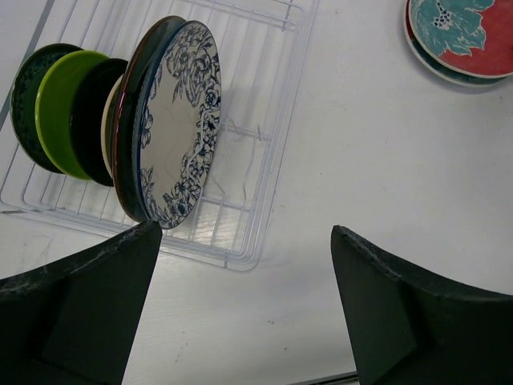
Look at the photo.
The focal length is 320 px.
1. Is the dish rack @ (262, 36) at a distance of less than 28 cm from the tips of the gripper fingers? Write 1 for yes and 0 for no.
0
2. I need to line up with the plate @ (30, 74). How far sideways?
22.2 cm left, approximately.
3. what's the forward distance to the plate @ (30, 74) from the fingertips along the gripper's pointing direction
20.8 cm from the fingertips.
